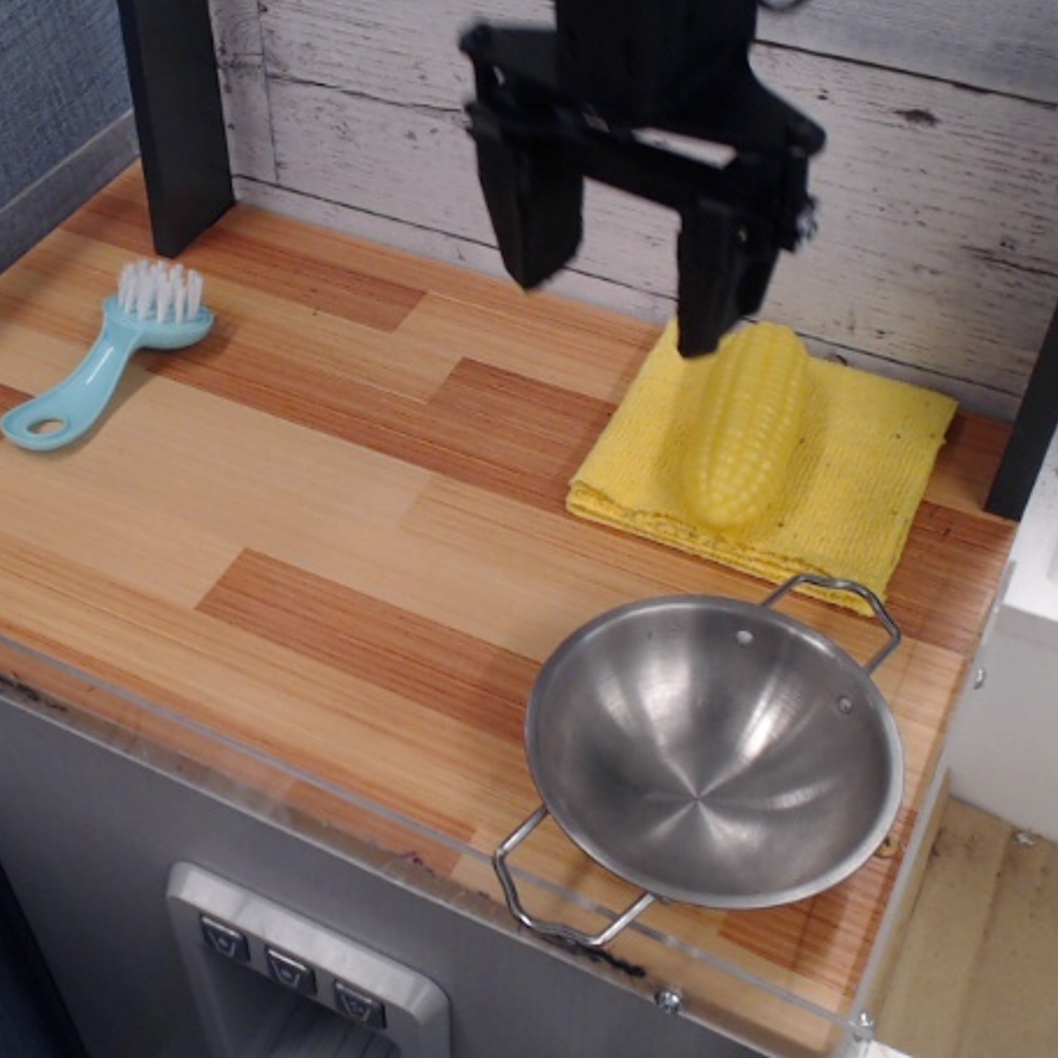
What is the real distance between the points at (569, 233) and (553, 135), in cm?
4.3
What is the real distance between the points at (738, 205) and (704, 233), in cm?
1.1
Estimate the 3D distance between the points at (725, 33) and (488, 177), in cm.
7.0
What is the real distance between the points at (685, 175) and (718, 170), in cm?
0.8
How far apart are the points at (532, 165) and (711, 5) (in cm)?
6.4
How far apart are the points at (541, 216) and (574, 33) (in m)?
0.065
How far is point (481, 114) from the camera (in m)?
0.364
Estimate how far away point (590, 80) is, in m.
0.331
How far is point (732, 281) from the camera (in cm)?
33.9
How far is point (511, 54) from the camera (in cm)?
35.5
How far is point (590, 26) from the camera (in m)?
0.322
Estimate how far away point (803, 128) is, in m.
0.318
